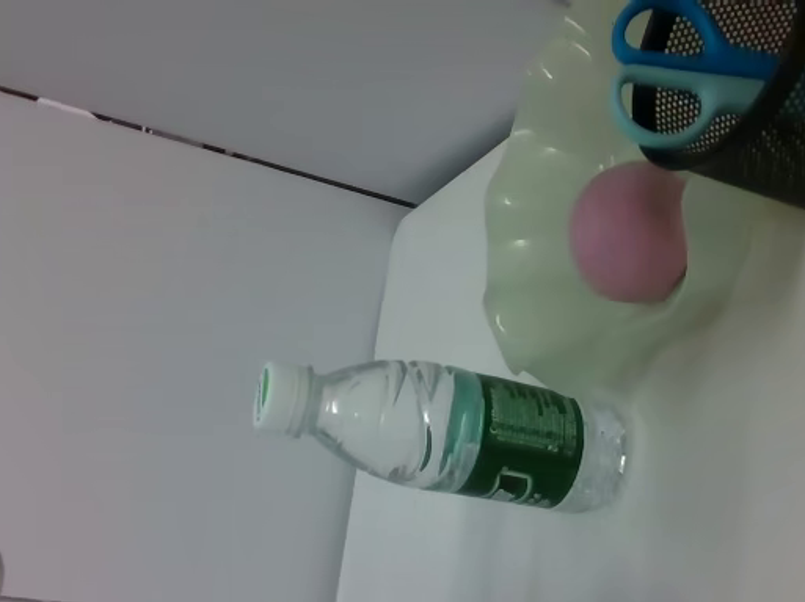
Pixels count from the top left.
Measured across, the bottle comes to 5.8 cm.
At full length, the bottle measures close to 17.8 cm.
